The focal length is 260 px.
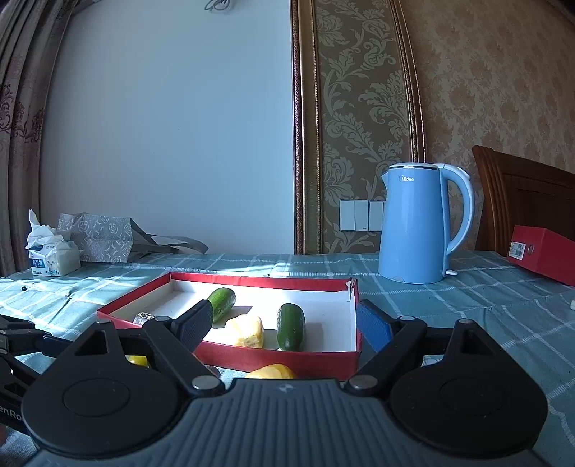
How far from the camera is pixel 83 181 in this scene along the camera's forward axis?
0.88m

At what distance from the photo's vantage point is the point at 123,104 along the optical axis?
82.5 cm

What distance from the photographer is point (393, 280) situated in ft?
1.61

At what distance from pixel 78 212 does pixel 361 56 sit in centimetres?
124.3

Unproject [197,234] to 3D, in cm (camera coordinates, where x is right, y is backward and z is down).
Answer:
(-29.0, -86.2, -1.5)

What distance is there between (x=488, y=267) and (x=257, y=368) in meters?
0.59

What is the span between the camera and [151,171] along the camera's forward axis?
85.5 cm

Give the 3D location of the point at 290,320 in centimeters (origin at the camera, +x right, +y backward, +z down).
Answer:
(0.6, -28.5, 8.9)

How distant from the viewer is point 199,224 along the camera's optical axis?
85.7cm

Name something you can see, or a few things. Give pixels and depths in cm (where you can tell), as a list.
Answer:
- tissue pack (50, 257)
- grey paper bag (97, 237): 59.2 cm

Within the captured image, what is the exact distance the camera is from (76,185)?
34.95 inches

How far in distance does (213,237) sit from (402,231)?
0.59 meters

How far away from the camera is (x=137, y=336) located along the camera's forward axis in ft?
0.26

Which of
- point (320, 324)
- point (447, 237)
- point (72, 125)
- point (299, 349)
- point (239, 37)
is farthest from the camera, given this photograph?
point (72, 125)

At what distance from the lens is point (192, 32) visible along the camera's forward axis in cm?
76.4

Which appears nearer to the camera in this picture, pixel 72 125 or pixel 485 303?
pixel 485 303

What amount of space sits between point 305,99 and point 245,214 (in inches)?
15.73

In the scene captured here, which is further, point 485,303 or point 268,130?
point 268,130
